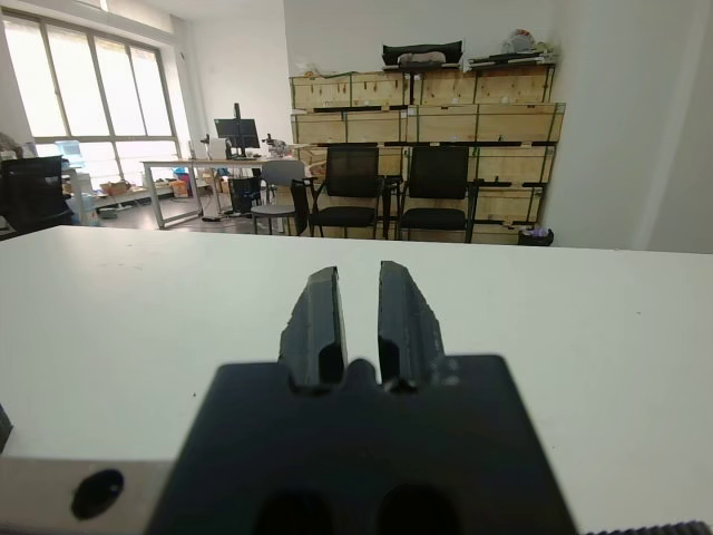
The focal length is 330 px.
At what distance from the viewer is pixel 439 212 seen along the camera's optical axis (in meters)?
2.38

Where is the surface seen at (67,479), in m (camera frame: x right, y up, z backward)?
(-0.161, -0.104, -0.171)

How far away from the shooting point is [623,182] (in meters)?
1.58

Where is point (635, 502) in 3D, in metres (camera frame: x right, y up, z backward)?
(0.134, -0.108, -0.161)

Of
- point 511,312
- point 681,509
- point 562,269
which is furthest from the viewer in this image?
point 562,269

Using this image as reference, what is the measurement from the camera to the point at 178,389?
0.24 metres

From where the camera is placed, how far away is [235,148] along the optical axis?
3386 millimetres

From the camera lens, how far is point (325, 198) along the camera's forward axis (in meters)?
2.70

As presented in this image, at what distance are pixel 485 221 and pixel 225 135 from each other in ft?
8.70

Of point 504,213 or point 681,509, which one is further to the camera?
point 504,213

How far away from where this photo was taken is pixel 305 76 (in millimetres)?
2635

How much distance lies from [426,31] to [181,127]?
360.7 cm

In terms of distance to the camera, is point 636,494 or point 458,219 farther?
point 458,219

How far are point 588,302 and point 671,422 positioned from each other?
0.20 meters

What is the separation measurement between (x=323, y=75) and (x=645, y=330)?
2929mm

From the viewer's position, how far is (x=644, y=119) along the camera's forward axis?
1.42m

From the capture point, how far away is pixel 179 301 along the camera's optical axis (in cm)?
38.8

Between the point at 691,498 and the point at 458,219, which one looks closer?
the point at 691,498

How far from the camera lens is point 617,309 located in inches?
14.61

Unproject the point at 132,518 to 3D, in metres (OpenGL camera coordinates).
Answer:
(-0.113, -0.111, -0.154)

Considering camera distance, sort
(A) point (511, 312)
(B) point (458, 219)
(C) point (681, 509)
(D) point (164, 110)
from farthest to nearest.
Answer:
1. (D) point (164, 110)
2. (B) point (458, 219)
3. (A) point (511, 312)
4. (C) point (681, 509)

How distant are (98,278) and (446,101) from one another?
2519mm

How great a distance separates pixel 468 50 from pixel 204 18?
10.905 ft
